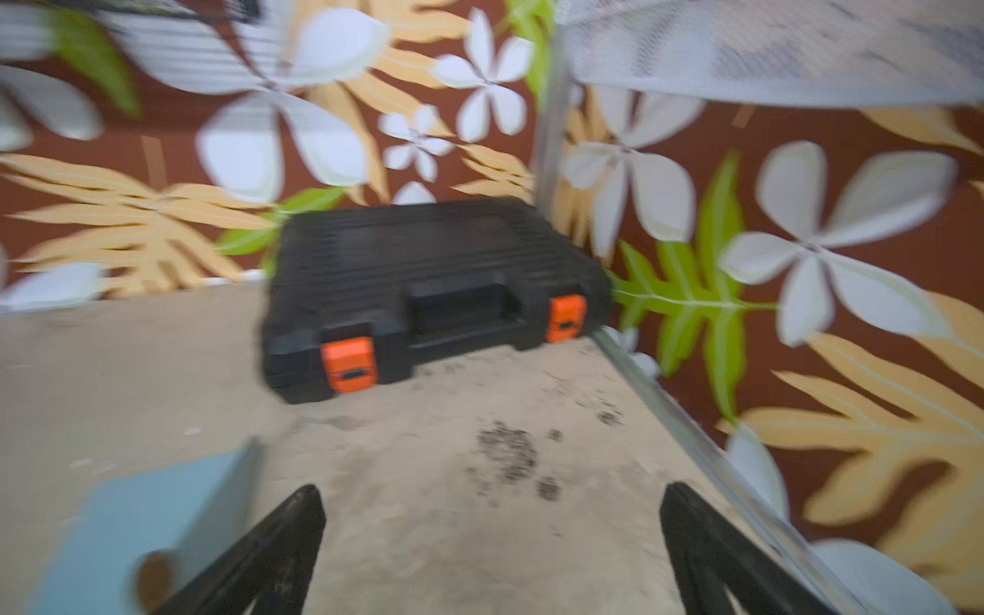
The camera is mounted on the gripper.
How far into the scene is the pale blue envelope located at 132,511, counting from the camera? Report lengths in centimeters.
24.8 centimetres
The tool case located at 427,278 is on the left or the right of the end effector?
left
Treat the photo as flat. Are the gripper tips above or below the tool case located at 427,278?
below
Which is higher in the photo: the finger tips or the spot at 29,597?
the finger tips
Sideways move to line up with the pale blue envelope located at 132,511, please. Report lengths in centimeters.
left 25.9 centimetres
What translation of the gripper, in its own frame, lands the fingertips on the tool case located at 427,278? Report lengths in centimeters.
left 6.9 centimetres; down 5.1 centimetres; forward 27.9 centimetres
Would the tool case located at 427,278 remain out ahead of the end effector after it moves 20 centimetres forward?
yes
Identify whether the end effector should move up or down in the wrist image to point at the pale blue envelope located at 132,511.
down
